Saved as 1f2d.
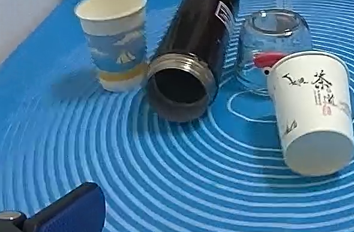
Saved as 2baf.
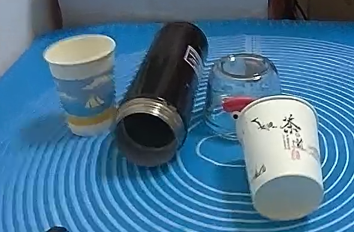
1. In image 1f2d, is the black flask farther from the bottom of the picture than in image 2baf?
Yes.
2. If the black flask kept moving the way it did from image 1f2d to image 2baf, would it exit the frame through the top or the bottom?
The bottom.
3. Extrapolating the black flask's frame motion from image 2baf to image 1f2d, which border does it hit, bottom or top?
Top.
